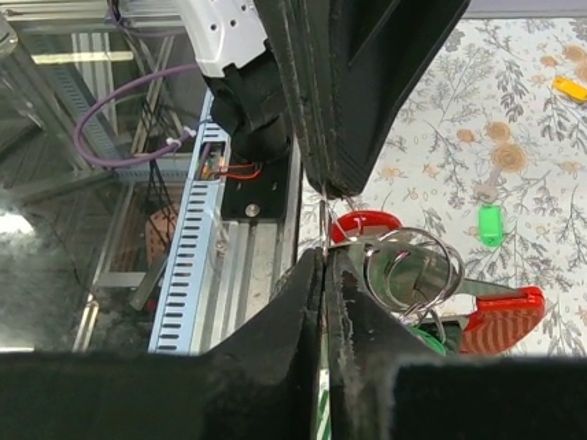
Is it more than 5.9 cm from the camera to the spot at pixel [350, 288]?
Yes
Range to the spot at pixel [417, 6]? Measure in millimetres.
Approximately 168 mm
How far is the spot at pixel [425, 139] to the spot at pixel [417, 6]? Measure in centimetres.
Approximately 46.5 cm
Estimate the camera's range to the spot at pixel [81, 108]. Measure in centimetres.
Approximately 70.7 cm
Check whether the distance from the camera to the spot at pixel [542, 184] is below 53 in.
Yes
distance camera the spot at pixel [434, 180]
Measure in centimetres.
Approximately 58.6 cm
